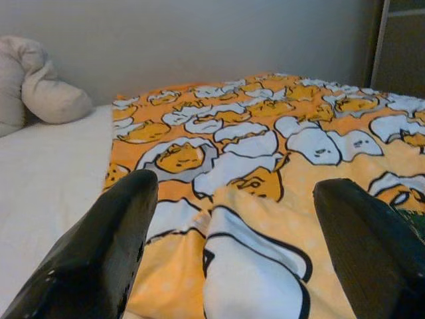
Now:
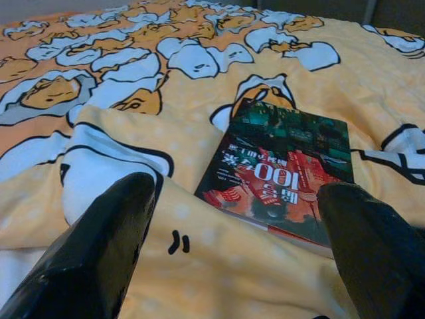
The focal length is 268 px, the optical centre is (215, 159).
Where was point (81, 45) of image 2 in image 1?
[206, 115]
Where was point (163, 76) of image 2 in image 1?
[282, 157]
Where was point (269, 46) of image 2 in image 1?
[402, 138]
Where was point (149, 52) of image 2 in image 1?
[267, 128]
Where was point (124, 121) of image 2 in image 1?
[258, 208]
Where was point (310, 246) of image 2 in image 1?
out of view
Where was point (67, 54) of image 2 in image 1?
[194, 122]
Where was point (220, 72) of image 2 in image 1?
[343, 160]
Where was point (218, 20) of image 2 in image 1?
[335, 101]
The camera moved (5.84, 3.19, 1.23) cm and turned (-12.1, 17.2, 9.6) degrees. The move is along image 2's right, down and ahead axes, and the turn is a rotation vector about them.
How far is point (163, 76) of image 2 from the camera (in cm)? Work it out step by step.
Match in image 1: (282, 157)
Lens distortion: small
With the camera's turn undone = (282, 157) rotated by (12.1, -17.2, -9.6) degrees = (195, 96)
Shift in x = 195 - 163 = 32 px
Pixels from centre = 195 - 215 = -20 px
Depth = (focal length · move right - pixels from centre · move ahead) / shift = (268 · 5.84 - (-20) · 1.23) / 32 = (1565.12 - (-24.6)) / 32 = 1589.72 / 32 = 49.7 cm
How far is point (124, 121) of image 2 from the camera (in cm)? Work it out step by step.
Match in image 1: (258, 208)
Lens distortion: small
With the camera's turn undone = (258, 208) rotated by (12.1, -17.2, -9.6) degrees = (180, 150)
Shift in x = 180 - 124 = 56 px
Pixels from centre = 180 - 215 = -35 px
Depth = (focal length · move right - pixels from centre · move ahead) / shift = (268 · 5.84 - (-35) · 1.23) / 56 = (1565.12 - (-43.05)) / 56 = 1608.17 / 56 = 28.7 cm
